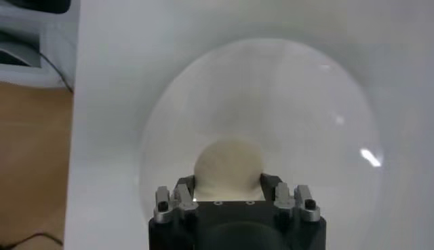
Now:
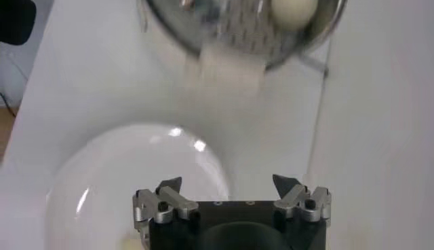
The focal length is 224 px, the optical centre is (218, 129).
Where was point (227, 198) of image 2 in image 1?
[377, 145]
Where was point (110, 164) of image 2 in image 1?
[211, 110]
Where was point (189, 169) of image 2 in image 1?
[319, 107]
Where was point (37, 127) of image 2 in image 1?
[107, 66]
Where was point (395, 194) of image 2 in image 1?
out of view
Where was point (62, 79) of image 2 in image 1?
out of view
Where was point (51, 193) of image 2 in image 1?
[142, 157]
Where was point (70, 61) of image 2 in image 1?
out of view
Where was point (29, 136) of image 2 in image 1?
[100, 81]
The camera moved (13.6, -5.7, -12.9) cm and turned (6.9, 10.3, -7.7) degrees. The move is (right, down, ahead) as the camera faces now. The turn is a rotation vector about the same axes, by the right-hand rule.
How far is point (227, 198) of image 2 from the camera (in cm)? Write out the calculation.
Same point in image 1: (377, 145)
Lens distortion: small
Without the rotation = (377, 145) rotated by (-6.9, -10.3, 7.7) degrees = (320, 187)
Disparity in x = 320 − 227 = 93 px
Pixels from centre = 320 − 218 = 102 px
Depth = (focal length × move right − pixels from centre × move ahead) / disparity = (224 × 13.6 − 102 × (-12.9)) / 93 = (3046.4 − (-1315.8)) / 93 = 4362.2 / 93 = 46.9 cm
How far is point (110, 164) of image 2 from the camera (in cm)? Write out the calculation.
Same point in image 1: (211, 110)
Lens distortion: small
Without the rotation = (211, 110) rotated by (-6.9, -10.3, 7.7) degrees = (171, 133)
Disparity in x = 171 − 110 = 61 px
Pixels from centre = 171 − 218 = -47 px
Depth = (focal length × move right − pixels from centre × move ahead) / disparity = (224 × 13.6 − (-47) × (-12.9)) / 61 = (3046.4 − 606.3) / 61 = 2440.1 / 61 = 40.0 cm
